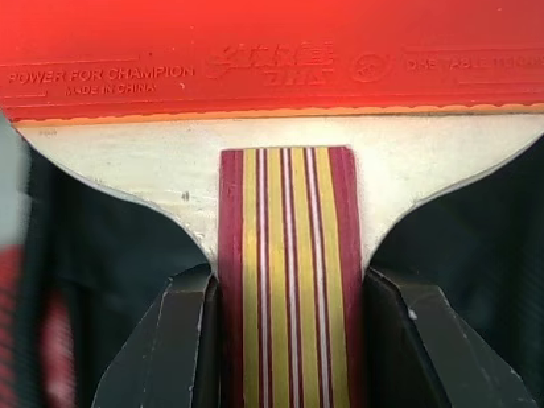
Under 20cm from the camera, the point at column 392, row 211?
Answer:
yes
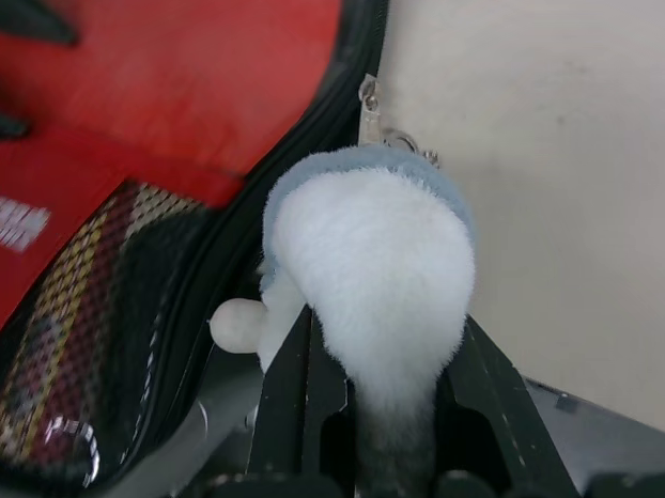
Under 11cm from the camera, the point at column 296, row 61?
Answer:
no
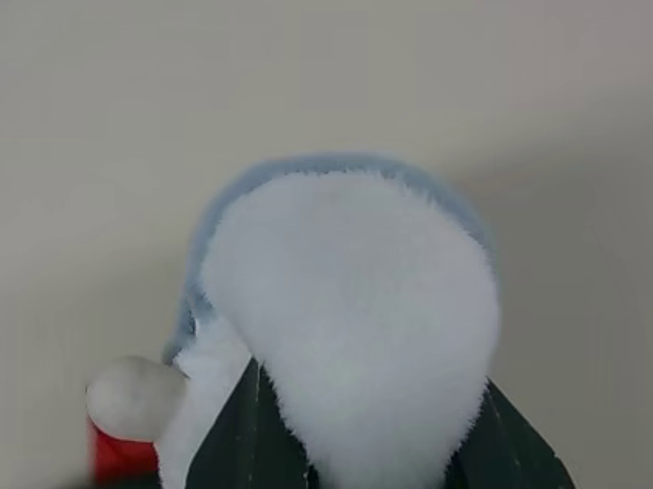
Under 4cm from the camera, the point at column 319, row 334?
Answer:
no
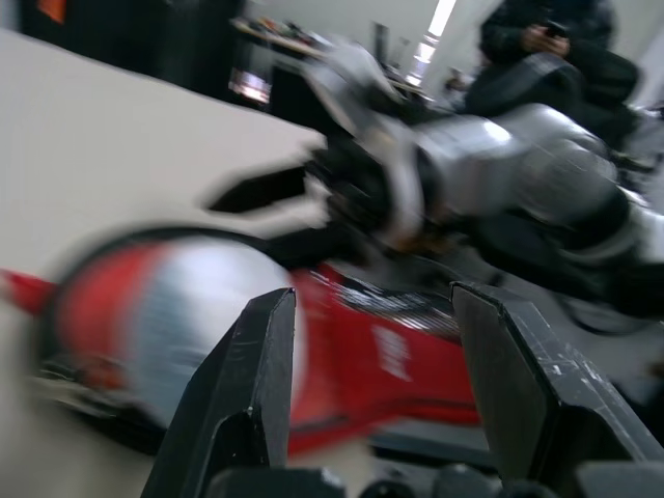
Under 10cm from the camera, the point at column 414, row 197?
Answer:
no
